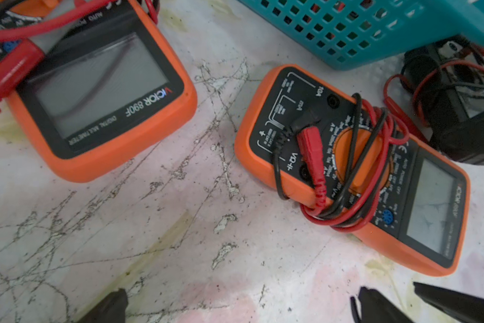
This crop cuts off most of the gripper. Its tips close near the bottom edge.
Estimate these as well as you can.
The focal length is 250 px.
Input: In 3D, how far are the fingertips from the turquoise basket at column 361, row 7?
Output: The Euclidean distance from the gripper fingertips to the turquoise basket at column 361, row 7 is 166 millimetres.
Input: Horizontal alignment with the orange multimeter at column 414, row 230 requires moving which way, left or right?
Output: From the hand's current position, the orange multimeter at column 414, row 230 is to the right.
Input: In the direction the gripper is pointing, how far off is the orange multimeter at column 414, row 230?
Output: The fingertips would come level with the orange multimeter at column 414, row 230 after a forward move of 66 millimetres.
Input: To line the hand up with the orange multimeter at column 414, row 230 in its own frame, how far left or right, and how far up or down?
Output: Aligning the claw with the orange multimeter at column 414, row 230 in the end effector's frame takes 115 millimetres right and 23 millimetres down.
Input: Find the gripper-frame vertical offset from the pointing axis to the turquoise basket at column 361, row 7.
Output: For the arm to point straight at the turquoise basket at column 361, row 7, its up/down shift in the gripper's frame is 101 millimetres up.
